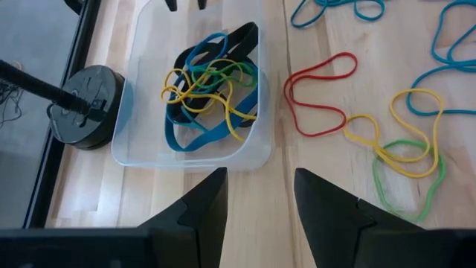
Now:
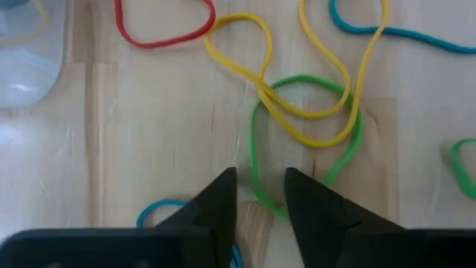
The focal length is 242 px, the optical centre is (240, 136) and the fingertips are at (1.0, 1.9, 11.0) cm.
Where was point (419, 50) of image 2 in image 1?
[471, 119]
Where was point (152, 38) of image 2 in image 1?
[314, 131]
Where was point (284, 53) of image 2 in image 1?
[386, 131]
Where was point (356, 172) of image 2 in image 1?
[448, 190]
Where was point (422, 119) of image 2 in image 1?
out of view
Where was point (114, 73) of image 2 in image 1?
[296, 150]
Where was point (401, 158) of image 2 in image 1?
out of view
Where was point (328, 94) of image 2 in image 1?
[417, 148]
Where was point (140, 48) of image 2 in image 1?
[308, 136]
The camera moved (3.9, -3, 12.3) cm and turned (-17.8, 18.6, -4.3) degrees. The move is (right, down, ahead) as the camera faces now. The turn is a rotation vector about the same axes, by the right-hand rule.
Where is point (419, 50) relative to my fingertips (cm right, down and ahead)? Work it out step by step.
In image 1: (471, 119)
Lens distortion: small
With the camera's turn undone = (471, 119) rotated by (17.8, -18.6, 4.3) degrees = (364, 63)
Shift in x = 364 - 419 = -55 px
Pixels from centre = 364 - 240 = 124 px
Depth = (focal length * move right - pixels from centre * move ahead) / shift = (242 * 3.9 - 124 * 12.3) / (-55) = (943.8 - 1525.2) / (-55) = -581.4 / (-55) = 10.6 cm
Right of the camera: about 8.0 cm
Down from the camera: about -3.9 cm
From the fingertips = (right, down, depth) - fingertips = (8.0, -3.9, 10.6) - (1.0, 1.9, 11.0) = (7.0, -5.8, -0.4) cm
Between the fingers? no
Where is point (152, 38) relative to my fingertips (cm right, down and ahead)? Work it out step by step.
In image 1: (314, 131)
Lens distortion: small
With the camera's turn undone = (314, 131) rotated by (17.8, -18.6, 4.3) degrees = (237, 57)
Shift in x = 237 - 152 = 85 px
Pixels from centre = 237 - 240 = -3 px
Depth = (focal length * move right - pixels from centre * move ahead) / shift = (242 * 3.9 - (-3) * 12.3) / 85 = (943.8 - (-36.9)) / 85 = 980.7 / 85 = 11.5 cm
Right of the camera = (x - centre x) * depth / focal length = (152 - 240) * 11.5 / 242 = -4.2 cm
Down from the camera = (y - centre y) * depth / focal length = (38 - 136) * 11.5 / 242 = -4.7 cm
From the fingertips = (right, down, depth) - fingertips = (-4.2, -4.7, 11.5) - (1.0, 1.9, 11.0) = (-5.2, -6.6, 0.5) cm
Between the fingers? no
